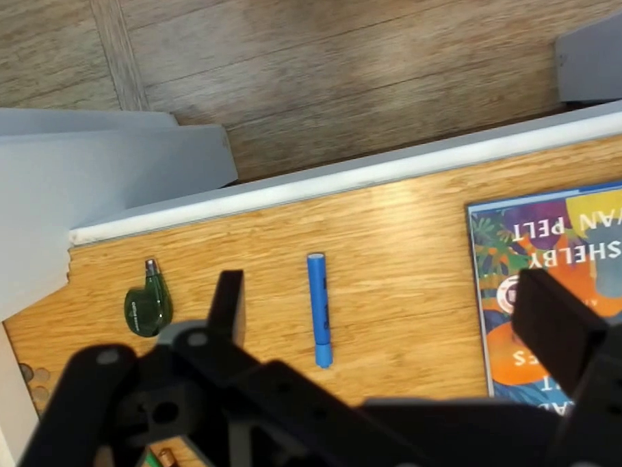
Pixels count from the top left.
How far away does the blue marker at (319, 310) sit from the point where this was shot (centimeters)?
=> roughly 50.3 cm
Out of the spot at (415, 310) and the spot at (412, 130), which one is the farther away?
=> the spot at (412, 130)
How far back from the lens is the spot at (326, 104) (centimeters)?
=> roughly 121.1 cm
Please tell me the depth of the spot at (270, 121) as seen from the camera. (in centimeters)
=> roughly 123.7 cm
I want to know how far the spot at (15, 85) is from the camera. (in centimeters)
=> roughly 127.6 cm
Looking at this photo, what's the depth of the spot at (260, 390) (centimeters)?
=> roughly 9.0 cm
